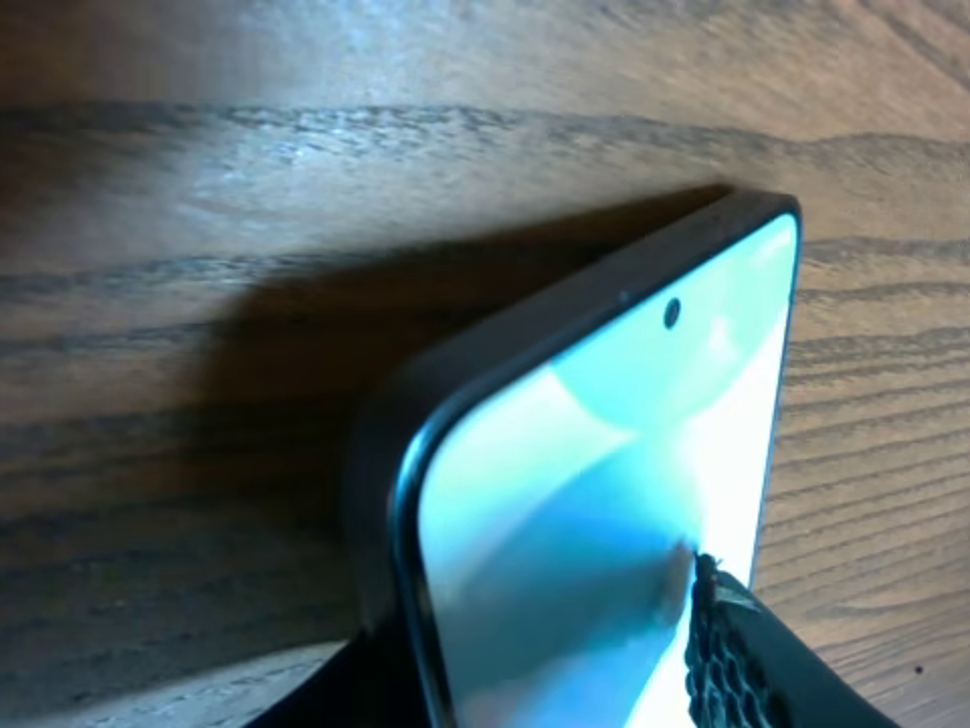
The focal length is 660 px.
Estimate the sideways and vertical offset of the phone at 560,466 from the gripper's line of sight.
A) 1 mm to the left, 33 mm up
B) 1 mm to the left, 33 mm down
A
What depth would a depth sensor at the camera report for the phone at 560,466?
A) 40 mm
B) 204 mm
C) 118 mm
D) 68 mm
D
